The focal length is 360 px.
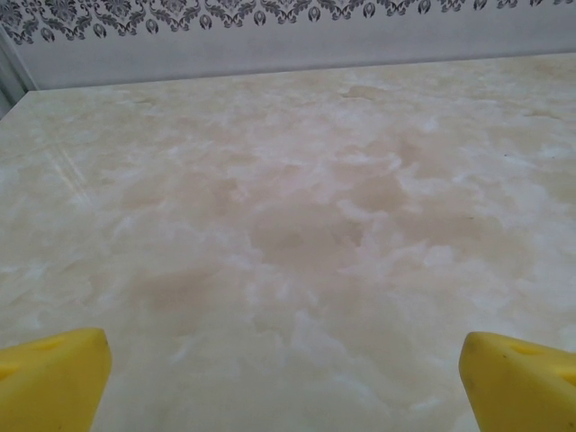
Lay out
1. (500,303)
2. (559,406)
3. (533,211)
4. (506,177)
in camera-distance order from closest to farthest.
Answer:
(559,406) → (500,303) → (533,211) → (506,177)

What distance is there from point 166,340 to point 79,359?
10.9 centimetres

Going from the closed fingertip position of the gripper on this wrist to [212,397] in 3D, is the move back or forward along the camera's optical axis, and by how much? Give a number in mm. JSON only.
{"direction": "forward", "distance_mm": 71}

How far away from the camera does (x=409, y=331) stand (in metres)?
0.180

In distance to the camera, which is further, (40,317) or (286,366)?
(40,317)

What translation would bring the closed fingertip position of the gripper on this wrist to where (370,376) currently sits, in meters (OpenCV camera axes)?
(0.041, 0.040, 0.073)

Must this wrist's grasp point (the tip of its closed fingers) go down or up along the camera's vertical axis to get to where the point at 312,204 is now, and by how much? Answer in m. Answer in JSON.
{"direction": "up", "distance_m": 0.044}

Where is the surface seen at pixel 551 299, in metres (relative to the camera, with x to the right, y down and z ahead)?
(0.143, 0.043, 0.186)

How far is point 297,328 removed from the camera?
7.28 inches

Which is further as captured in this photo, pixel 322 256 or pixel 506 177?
pixel 506 177

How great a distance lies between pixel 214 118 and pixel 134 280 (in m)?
0.176

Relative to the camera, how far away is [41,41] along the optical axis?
1.221 feet

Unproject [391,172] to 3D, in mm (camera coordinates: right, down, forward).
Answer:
(81, -35, 263)

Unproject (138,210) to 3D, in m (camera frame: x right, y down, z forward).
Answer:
(-0.103, -0.006, 0.253)

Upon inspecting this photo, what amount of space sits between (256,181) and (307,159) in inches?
1.78

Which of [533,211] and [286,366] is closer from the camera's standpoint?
[286,366]

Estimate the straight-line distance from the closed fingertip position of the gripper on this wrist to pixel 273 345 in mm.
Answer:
92

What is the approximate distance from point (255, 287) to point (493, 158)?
0.205 m

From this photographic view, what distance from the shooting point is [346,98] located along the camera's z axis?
0.337m

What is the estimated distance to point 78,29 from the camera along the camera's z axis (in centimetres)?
36.6

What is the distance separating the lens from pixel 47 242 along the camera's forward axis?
238 millimetres

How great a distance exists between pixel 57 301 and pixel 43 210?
0.291ft

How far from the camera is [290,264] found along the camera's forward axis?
0.213 metres

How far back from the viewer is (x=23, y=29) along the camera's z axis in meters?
0.365

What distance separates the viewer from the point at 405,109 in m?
0.318

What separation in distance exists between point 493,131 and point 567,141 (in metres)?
0.053

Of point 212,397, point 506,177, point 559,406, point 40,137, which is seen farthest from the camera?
point 40,137
